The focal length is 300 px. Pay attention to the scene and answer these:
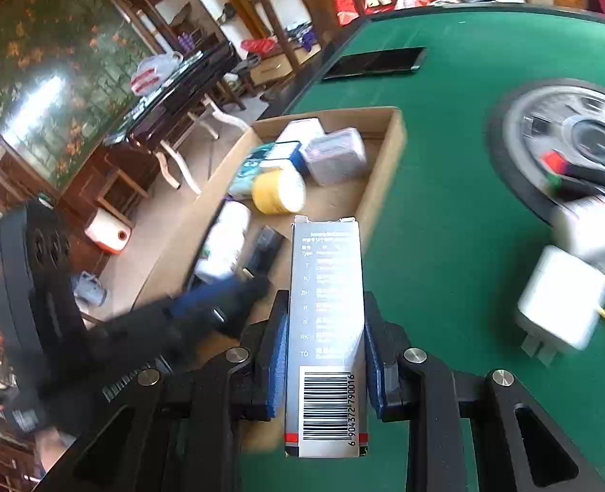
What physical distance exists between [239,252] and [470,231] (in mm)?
196

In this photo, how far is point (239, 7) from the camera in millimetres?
2012

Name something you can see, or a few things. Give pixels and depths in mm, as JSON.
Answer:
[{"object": "barcode", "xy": [325, 405], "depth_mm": 85}, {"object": "white charger", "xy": [561, 300], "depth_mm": 111}, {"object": "phone", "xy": [374, 63], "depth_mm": 360}]

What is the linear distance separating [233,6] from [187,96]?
1.519 metres

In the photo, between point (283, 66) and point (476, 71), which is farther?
point (283, 66)

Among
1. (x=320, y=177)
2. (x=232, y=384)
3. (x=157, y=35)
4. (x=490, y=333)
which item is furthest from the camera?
(x=157, y=35)

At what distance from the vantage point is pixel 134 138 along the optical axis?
1.239 meters

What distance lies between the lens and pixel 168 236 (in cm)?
191.0

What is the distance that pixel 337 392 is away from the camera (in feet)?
0.284

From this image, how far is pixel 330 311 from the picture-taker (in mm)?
100

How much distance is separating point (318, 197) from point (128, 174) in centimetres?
266.3

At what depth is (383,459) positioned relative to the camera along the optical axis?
0.451 ft

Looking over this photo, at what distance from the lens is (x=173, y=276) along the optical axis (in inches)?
11.79

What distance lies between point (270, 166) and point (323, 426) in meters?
0.232

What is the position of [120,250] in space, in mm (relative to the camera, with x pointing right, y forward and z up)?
(-1612, 2255, -58)

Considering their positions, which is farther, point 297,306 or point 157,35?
point 157,35

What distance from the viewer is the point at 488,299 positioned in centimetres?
15.6

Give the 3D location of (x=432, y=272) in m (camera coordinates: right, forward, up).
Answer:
(0.087, 0.185, -0.019)
